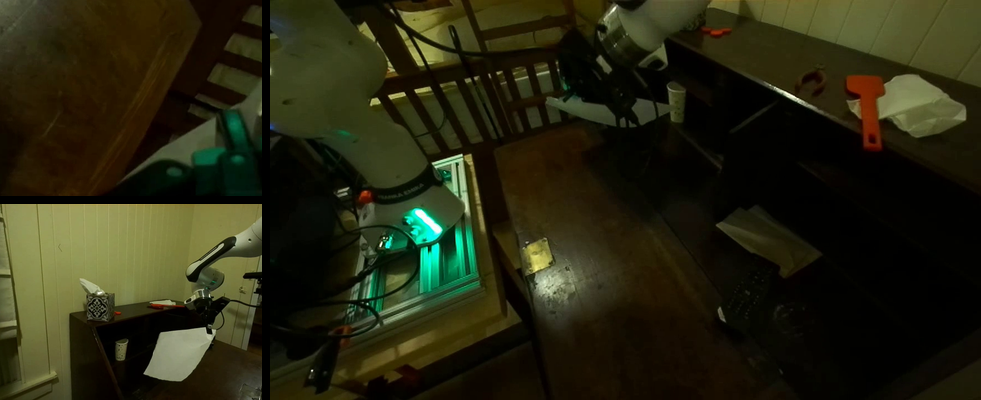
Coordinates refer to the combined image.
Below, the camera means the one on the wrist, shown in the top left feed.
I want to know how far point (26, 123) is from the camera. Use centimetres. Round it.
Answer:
44
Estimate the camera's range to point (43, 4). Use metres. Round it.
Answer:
0.41
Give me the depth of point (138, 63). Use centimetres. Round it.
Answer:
54
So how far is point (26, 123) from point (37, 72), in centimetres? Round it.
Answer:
5
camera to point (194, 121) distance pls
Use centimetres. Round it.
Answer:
113
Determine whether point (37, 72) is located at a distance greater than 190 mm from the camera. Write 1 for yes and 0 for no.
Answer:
1
